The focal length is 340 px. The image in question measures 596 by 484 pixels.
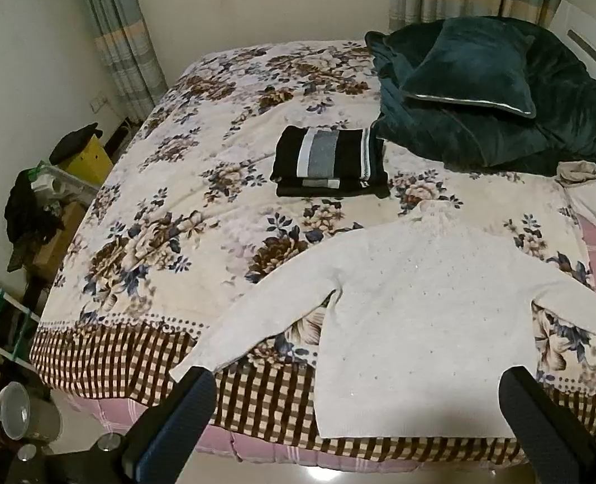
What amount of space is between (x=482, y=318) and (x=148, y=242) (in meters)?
0.861

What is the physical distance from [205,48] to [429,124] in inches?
65.41

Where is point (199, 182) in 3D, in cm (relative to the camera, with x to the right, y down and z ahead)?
(-30.3, -18.1, 100.3)

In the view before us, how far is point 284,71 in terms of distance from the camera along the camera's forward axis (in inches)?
54.14

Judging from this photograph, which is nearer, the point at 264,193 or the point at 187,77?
the point at 264,193

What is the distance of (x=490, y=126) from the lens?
0.830 m

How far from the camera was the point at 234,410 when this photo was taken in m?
0.610

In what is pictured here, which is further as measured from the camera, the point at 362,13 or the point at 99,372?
the point at 362,13

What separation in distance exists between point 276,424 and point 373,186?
62.4cm

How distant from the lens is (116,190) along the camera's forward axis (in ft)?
3.574

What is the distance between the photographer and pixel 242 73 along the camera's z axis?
1.442 m

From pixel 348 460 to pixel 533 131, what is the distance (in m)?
0.994

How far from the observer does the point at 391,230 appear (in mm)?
800

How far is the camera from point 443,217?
811 millimetres

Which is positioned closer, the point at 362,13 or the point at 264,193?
the point at 264,193

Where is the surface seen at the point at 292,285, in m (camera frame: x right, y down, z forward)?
(-0.011, 0.093, 0.736)

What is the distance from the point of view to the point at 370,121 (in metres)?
1.060
